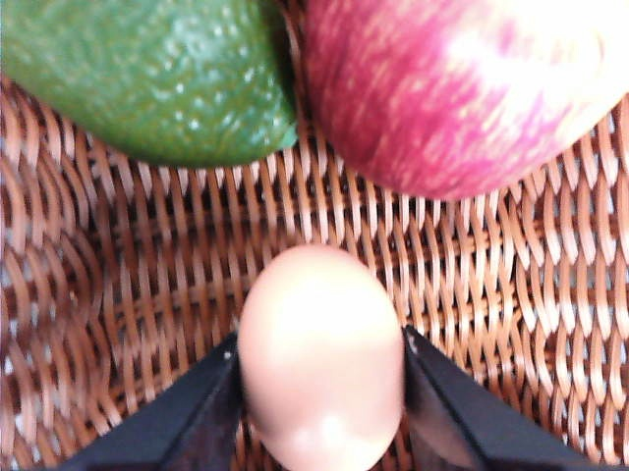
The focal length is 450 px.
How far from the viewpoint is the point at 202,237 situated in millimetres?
134

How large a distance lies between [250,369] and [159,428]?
3.0cm

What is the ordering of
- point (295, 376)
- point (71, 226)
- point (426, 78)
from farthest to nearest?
point (71, 226)
point (295, 376)
point (426, 78)

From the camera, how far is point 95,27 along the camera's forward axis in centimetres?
8.0

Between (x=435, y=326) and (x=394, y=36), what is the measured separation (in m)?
0.099

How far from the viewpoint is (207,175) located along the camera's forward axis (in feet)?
0.440

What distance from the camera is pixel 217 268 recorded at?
13.5 cm

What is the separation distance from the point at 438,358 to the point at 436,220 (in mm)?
54

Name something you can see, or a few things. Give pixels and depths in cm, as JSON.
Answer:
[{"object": "pale egg", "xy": [320, 354], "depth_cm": 10.1}, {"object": "green avocado-like fruit", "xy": [146, 79], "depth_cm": 8.5}, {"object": "red apple", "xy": [461, 87], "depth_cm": 7.5}, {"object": "wicker basket", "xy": [146, 294], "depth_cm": 13.2}]

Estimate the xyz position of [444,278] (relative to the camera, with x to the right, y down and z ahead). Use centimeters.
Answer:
(3.9, 1.4, 14.8)

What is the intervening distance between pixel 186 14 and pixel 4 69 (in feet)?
0.124

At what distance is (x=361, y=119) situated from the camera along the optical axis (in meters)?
0.089

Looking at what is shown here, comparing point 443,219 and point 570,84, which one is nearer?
point 570,84

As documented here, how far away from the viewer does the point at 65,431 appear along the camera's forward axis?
11.3 centimetres

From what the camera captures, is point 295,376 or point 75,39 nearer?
point 75,39

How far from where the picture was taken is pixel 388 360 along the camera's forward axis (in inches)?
4.16

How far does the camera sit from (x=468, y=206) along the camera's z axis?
146mm

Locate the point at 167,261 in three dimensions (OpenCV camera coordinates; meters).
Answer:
(-0.047, 0.008, 0.133)
